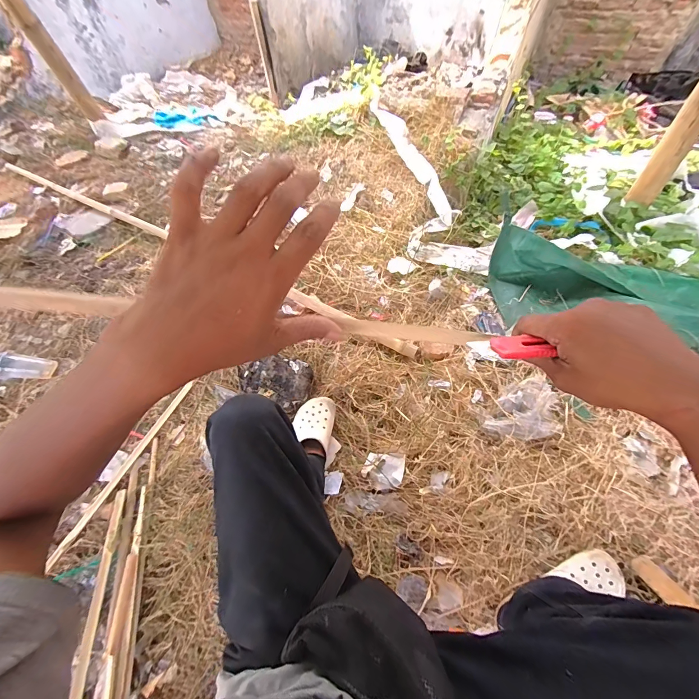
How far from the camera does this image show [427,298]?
1.13 meters

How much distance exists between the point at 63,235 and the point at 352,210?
130.2cm

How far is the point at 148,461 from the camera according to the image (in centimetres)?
92.3

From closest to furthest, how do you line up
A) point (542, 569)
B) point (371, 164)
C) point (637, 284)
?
point (542, 569) → point (637, 284) → point (371, 164)

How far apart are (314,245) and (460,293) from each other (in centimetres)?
100.5

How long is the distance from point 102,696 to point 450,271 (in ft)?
4.49

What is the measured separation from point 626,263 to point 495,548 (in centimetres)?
103.0

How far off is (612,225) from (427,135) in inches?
31.63

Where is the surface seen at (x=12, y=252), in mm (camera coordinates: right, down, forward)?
(-1481, -425, 1510)

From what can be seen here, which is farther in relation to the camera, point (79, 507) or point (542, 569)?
point (79, 507)

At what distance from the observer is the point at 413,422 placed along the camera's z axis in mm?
900

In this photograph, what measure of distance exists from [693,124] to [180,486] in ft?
6.04

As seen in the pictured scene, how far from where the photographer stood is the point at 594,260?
44.42 inches

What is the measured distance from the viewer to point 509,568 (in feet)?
2.38

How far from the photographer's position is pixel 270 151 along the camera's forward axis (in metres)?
1.86

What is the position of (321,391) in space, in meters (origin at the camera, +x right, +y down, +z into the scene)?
(-0.080, 0.122, 0.993)

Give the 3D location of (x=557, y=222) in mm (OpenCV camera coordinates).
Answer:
(770, -469, 1272)

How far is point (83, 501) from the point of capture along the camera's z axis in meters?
0.89

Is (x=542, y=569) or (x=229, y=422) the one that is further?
(x=542, y=569)

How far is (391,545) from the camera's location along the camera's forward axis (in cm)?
76.0

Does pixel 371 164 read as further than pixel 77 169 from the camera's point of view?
No

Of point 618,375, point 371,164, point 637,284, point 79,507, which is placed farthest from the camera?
point 371,164

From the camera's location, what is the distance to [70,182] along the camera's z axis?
1.79m
